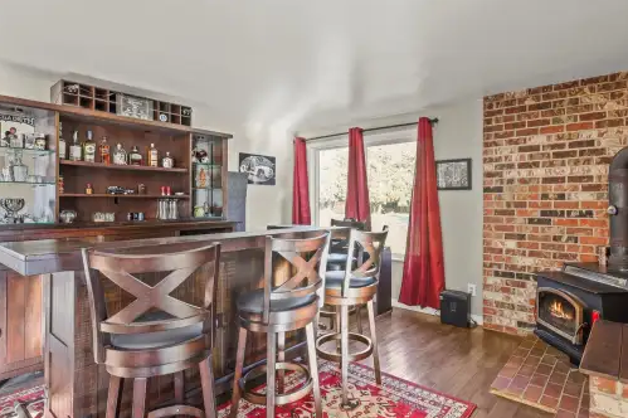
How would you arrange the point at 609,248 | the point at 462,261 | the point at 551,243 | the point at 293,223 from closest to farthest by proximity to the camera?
1. the point at 609,248
2. the point at 551,243
3. the point at 462,261
4. the point at 293,223

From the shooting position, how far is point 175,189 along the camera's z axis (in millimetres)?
4139

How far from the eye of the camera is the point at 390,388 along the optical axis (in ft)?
7.89

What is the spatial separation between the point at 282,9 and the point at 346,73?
1.06 metres

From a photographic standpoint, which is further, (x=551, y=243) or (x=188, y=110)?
(x=188, y=110)

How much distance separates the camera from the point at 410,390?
2365 millimetres

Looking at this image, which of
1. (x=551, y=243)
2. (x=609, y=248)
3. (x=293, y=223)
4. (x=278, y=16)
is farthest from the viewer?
(x=293, y=223)

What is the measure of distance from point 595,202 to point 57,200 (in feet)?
14.7

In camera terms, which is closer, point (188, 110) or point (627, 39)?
point (627, 39)

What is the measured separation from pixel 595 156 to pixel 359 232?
7.32ft

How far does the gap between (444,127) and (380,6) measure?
2216mm

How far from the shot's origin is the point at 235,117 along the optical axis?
15.5 ft

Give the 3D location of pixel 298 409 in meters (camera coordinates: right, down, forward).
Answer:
(-0.08, 1.19, 2.18)

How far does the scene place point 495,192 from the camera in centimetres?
342

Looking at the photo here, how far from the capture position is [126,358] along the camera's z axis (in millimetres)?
1364

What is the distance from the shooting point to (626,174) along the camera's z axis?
242 centimetres

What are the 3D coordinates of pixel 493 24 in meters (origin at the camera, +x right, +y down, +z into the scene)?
(1.08, -1.10, 2.05)

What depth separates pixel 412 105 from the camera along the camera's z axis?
12.7 feet

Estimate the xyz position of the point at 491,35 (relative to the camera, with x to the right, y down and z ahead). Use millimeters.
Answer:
(1137, -1106, 2196)

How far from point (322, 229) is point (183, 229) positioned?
6.79ft

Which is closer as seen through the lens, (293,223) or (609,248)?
(609,248)

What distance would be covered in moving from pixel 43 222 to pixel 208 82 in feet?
5.85

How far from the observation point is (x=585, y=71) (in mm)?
2691
